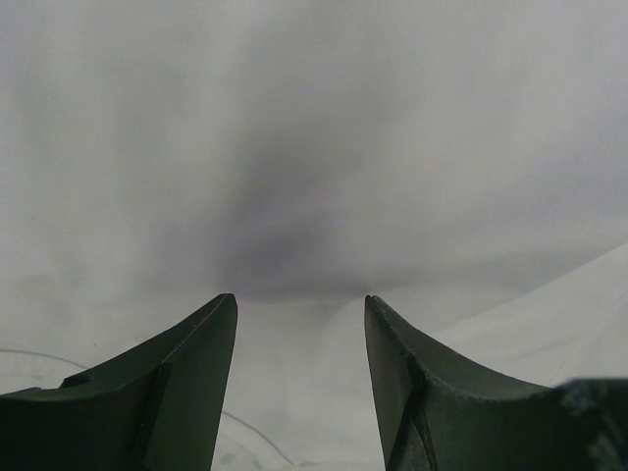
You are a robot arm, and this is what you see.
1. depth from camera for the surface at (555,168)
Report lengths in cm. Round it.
Approx. 16 cm
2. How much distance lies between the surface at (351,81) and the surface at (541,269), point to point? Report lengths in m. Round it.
Approx. 0.12 m
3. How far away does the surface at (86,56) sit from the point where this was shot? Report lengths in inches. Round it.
Approx. 5 in
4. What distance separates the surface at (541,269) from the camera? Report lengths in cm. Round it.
Approx. 18 cm
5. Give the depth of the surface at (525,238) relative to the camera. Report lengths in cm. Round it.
Approx. 17 cm
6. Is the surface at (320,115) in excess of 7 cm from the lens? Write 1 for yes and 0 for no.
1
